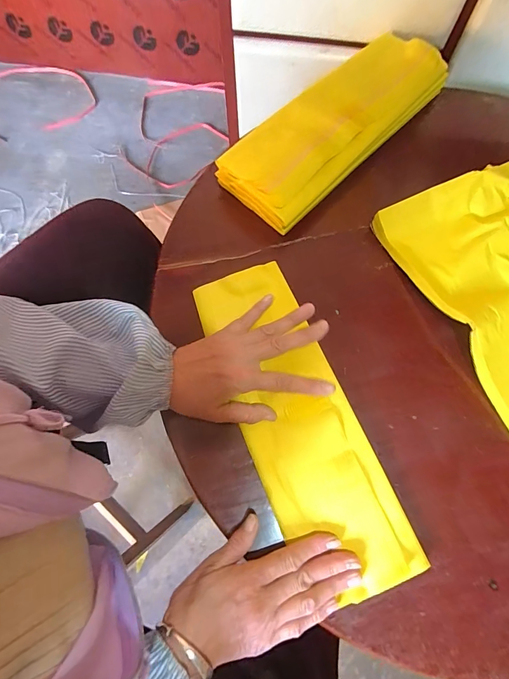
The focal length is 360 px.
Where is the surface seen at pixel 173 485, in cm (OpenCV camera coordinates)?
(-18.9, 34.1, 84.4)

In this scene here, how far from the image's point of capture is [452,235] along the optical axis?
444 mm

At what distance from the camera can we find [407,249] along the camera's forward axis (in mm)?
445

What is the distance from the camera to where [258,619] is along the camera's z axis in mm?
319

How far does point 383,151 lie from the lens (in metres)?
0.542

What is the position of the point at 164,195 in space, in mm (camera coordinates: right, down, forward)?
(-282, -451, 1133)

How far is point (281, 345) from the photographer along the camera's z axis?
1.237 feet

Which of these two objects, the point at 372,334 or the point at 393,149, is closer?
the point at 372,334

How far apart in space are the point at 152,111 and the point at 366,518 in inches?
51.88

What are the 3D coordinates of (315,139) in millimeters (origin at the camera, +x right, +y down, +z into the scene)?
(77, -251, 453)

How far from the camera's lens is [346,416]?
391 mm

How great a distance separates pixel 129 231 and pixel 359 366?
379 millimetres

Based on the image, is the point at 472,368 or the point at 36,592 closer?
the point at 36,592

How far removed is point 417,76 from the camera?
51.0 cm

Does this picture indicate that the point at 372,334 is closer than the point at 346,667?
Yes

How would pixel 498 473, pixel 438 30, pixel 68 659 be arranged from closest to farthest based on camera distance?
pixel 68 659 → pixel 498 473 → pixel 438 30

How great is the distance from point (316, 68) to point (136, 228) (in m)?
0.416

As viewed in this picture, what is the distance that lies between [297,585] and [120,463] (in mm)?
648

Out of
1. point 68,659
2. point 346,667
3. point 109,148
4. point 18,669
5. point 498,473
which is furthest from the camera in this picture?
point 109,148

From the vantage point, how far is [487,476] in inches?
14.83

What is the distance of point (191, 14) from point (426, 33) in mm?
833

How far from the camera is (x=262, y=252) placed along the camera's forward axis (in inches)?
18.31

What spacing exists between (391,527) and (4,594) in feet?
1.045
